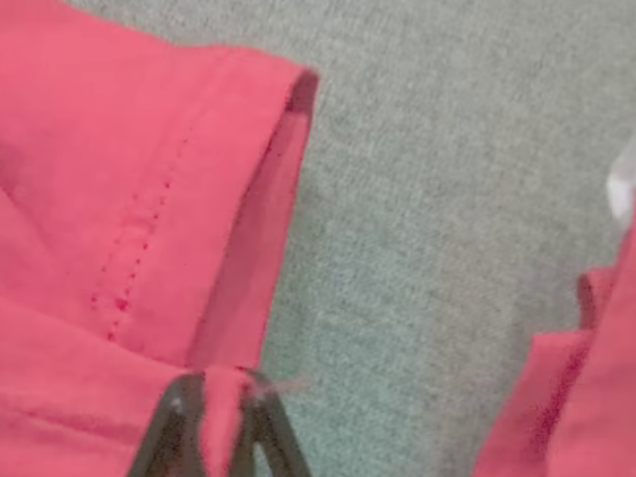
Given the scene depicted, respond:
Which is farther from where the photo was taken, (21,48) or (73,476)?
(21,48)

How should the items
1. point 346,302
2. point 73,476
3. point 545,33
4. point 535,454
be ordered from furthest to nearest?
point 545,33, point 346,302, point 535,454, point 73,476

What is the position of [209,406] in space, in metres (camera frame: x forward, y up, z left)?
(0.092, -0.020, 0.013)

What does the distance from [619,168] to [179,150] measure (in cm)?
7.7

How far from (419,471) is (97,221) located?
71 millimetres

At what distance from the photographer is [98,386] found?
0.100 metres

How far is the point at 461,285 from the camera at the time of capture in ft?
0.524

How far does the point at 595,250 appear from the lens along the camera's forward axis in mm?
174

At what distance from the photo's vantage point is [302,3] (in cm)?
18.9

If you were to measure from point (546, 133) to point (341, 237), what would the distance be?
61mm

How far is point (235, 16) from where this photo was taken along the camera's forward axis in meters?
0.180

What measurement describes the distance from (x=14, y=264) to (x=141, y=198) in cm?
2.2

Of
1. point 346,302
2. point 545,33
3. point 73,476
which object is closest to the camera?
point 73,476

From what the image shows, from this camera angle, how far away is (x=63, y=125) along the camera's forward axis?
126mm

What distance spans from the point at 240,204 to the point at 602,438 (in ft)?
0.208

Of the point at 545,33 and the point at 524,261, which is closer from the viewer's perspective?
the point at 524,261

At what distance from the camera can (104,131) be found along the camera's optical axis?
12.6 centimetres

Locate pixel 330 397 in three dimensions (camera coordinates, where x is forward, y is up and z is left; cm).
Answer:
(14.0, -2.9, -0.2)

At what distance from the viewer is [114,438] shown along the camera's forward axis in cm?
9.7

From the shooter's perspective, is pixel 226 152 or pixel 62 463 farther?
pixel 226 152

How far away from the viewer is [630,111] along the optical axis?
202 millimetres

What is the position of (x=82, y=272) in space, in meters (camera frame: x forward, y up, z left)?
(0.115, -0.005, 0.036)
